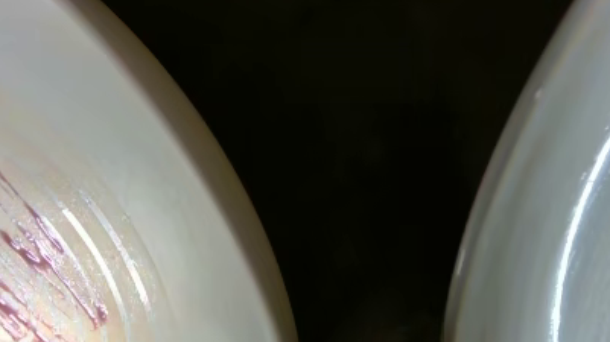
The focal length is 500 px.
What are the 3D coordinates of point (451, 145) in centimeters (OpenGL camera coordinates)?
(2.3, 0.4, -7.8)

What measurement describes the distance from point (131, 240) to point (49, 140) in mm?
26

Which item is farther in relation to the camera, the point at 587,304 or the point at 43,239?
the point at 43,239

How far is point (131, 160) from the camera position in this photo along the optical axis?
95mm

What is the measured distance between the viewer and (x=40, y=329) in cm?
11.9

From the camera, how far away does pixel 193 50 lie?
0.086m

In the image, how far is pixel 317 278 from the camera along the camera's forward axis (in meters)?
0.094

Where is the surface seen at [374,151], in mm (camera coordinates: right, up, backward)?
(11, 3, -82)

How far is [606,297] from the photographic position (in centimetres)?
7.8

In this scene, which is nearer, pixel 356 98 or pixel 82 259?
pixel 356 98

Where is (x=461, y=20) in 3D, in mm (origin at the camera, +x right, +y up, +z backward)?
(22, 21, -71)

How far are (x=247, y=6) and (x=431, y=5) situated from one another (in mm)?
29

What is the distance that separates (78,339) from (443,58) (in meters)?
0.104

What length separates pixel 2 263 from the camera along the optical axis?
0.115 metres

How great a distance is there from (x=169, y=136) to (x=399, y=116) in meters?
0.041

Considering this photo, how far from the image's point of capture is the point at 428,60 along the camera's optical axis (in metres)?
0.074

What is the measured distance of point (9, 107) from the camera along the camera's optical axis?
0.099 metres

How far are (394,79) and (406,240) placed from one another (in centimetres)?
2.8

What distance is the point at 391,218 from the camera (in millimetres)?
85
